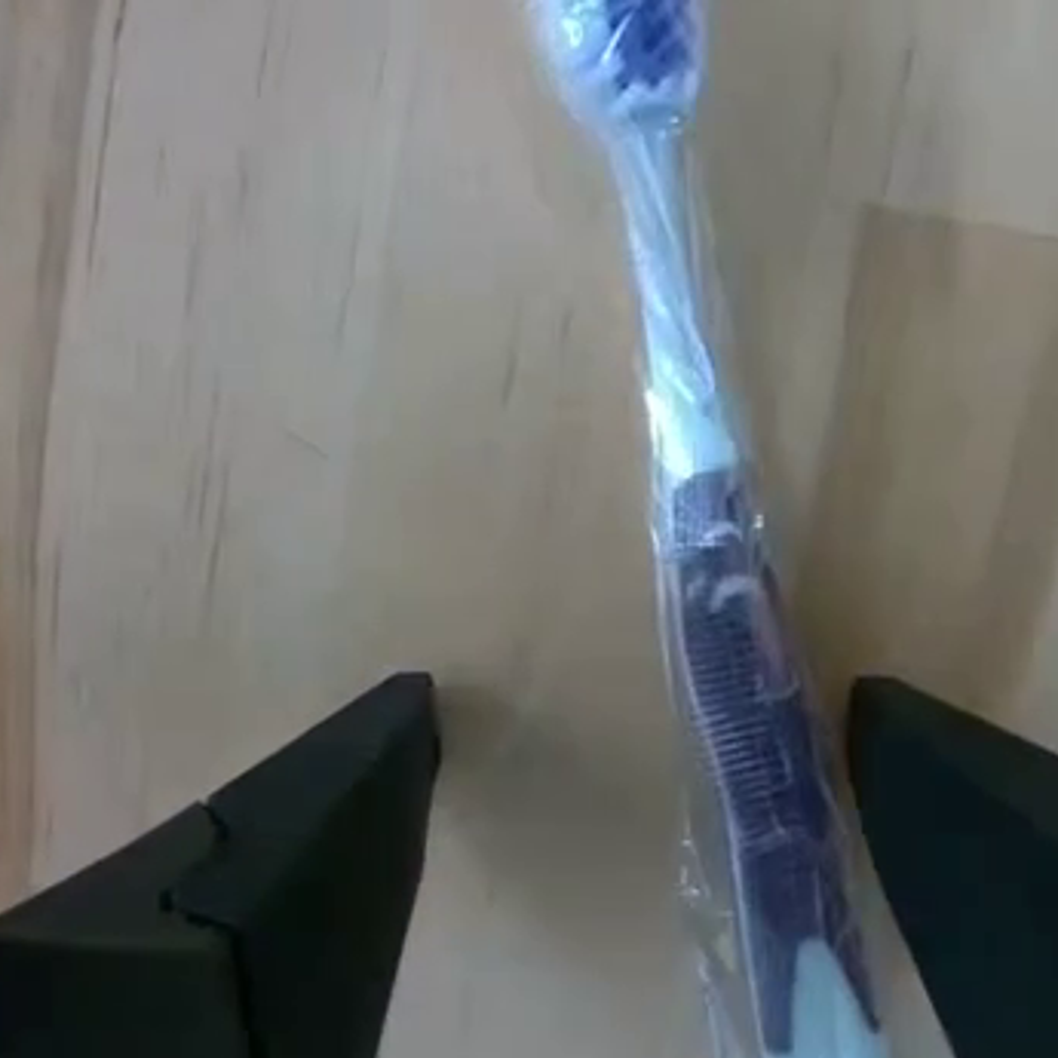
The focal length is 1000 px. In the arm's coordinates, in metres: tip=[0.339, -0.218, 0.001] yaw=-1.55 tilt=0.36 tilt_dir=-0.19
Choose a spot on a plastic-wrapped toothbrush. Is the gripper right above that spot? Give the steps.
Plastic-wrapped toothbrush: at (713, 614)
Going straight down, the gripper lands at: (641, 733)
Gap right in the picture ≈ 0.006 m
Gap up in the picture ≈ 0.014 m
Picture right, in the arm's axes = (cos(yaw), sin(yaw)) = (cos(-1.55), sin(-1.55)) = (0.021, -1.000)
Picture up, in the arm's axes = (-sin(yaw), cos(yaw)) = (1.000, 0.021)
Move = gap right × picture right + gap up × picture up = 0.006 × (0.021, -1.000) + 0.014 × (1.000, 0.021) = (0.014, -0.006) m
Goal = tip + move = (0.339, -0.218) + (0.014, -0.006) = (0.353, -0.224) m
Length of the move = √(0.014² + (-0.006)²) = 0.015 m
Lined up (within 0.02 m)? 0.015 < 0.02, so yes
